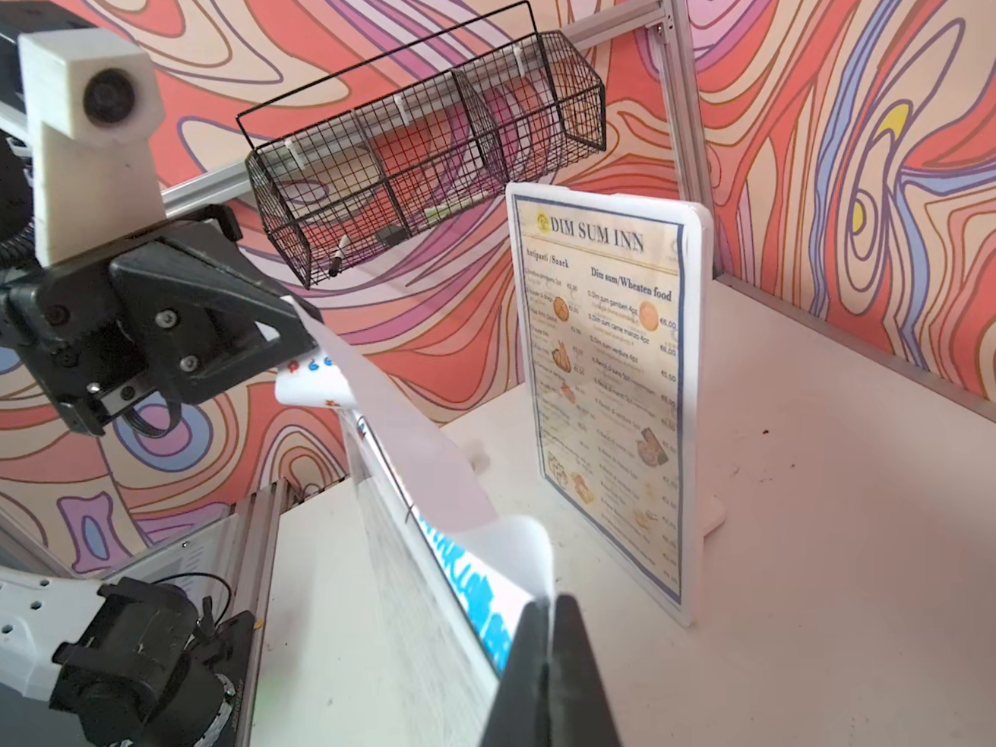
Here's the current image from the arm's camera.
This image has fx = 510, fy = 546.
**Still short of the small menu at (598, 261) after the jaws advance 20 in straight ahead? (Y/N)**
N

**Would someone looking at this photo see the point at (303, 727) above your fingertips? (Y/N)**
N.

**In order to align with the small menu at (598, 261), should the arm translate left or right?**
Pretty sure it's right.

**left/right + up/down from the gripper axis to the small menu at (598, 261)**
Move the gripper 1.1 in right and 1.4 in down.

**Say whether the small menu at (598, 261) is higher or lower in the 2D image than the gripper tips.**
The small menu at (598, 261) is higher in the 2D image.

